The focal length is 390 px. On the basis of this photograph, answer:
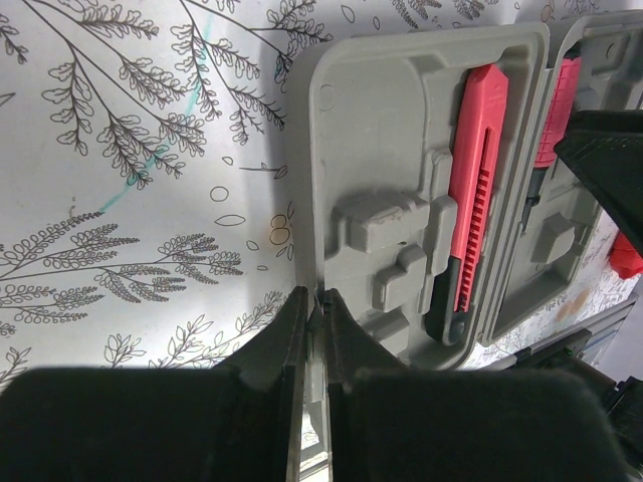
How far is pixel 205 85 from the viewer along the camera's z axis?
115 millimetres

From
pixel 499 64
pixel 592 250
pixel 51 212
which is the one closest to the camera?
pixel 51 212

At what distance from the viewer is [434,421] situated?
0.101 feet

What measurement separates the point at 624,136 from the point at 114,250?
0.208 m

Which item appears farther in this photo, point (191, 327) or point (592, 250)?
point (592, 250)

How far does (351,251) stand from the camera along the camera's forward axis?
0.541 feet

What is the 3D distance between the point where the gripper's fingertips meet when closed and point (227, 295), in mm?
34

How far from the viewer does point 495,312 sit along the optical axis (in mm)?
252

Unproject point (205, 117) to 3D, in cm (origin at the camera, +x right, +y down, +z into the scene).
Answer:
(-3.6, -3.9, 11.9)

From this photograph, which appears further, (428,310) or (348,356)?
(428,310)

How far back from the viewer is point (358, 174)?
0.157 metres

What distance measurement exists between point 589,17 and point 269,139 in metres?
0.158

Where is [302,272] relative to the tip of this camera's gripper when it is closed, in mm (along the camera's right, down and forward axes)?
(-4, -8, 2)

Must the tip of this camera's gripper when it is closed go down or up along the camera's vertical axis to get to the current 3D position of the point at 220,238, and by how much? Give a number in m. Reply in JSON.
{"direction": "up", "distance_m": 0.021}

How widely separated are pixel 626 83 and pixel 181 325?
29.3 centimetres

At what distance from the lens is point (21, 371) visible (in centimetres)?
12.0

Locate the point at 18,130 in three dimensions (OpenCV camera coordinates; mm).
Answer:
(-75, -28, 94)

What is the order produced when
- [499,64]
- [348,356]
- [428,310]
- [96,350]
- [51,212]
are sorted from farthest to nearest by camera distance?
[428,310]
[499,64]
[96,350]
[51,212]
[348,356]

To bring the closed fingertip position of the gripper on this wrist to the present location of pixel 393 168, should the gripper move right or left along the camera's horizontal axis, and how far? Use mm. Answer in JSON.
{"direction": "right", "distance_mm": 34}

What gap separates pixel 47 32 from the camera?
90 millimetres

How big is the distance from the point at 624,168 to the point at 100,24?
206mm

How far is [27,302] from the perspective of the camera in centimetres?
11.3

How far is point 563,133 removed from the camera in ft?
0.660

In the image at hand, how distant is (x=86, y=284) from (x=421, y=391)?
0.393ft

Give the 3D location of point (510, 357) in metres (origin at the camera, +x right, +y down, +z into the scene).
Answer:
(0.191, 0.114, 0.395)

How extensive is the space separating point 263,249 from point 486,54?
0.381 feet
